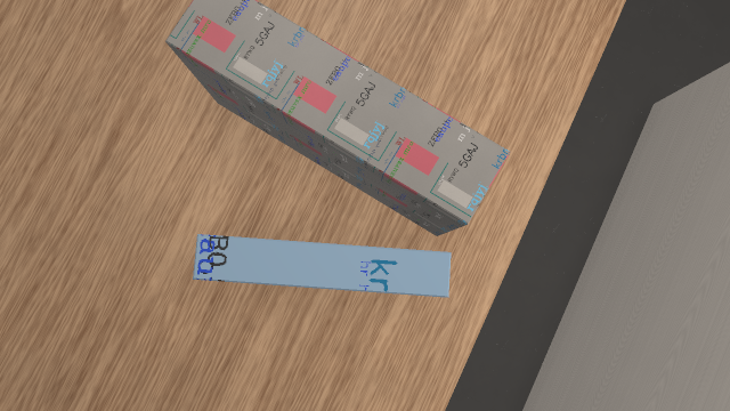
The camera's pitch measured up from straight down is 6 degrees.
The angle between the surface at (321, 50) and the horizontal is 0 degrees.
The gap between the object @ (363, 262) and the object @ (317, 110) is 0.024 m.
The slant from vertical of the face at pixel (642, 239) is 0 degrees.
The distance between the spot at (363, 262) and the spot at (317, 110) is 0.106 m.
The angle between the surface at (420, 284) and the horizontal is 0 degrees.
